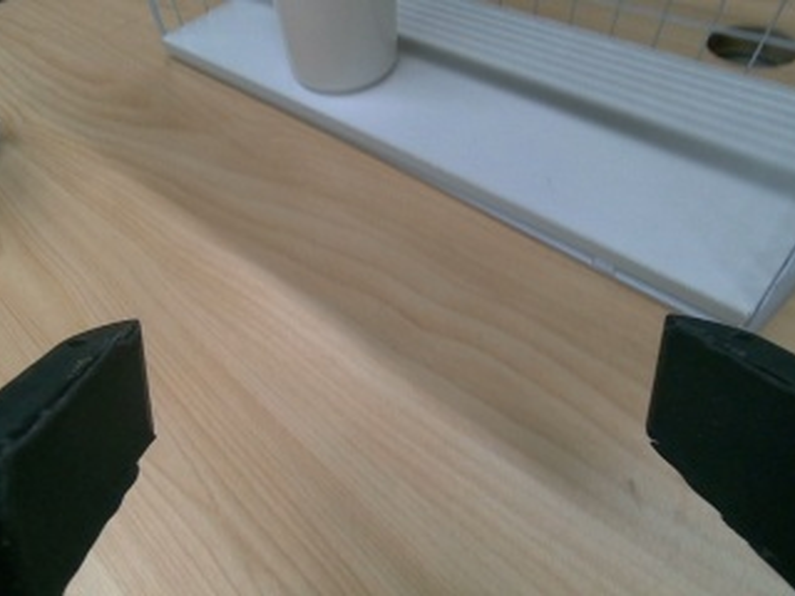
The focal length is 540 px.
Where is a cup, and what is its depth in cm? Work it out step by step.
Location: (336, 43)
Endpoints: (286, 47), (396, 47)
Apparent size = 396 - 286 = 110 px
Physical size ≈ 6.0 cm
Depth = focal length · physical size / apparent size = 540 · 6.0 / 110 = 29.5 cm
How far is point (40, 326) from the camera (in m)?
0.242
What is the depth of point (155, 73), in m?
0.363
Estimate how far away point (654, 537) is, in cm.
16.4
